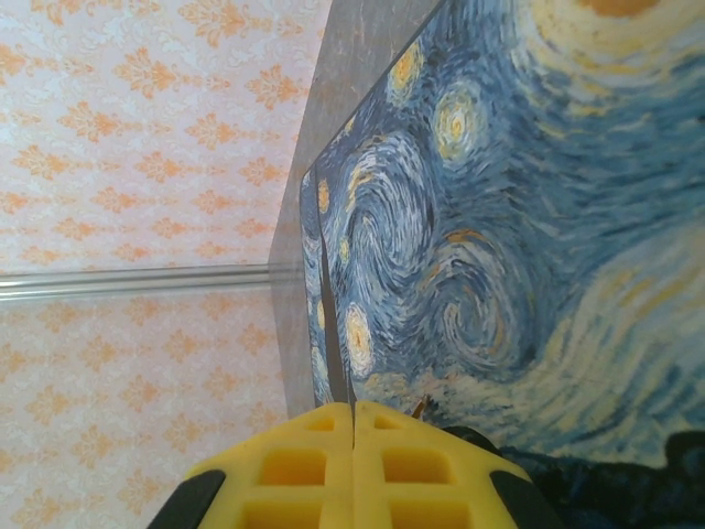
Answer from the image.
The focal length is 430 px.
distance the point at [223, 510] to the point at [488, 273] (mm): 62
the point at [66, 66] or the point at [227, 430] farther away: point at [227, 430]
line length the point at [66, 66] to the point at [227, 430] (mm): 548
the point at [138, 24] distance from lens (mm): 371
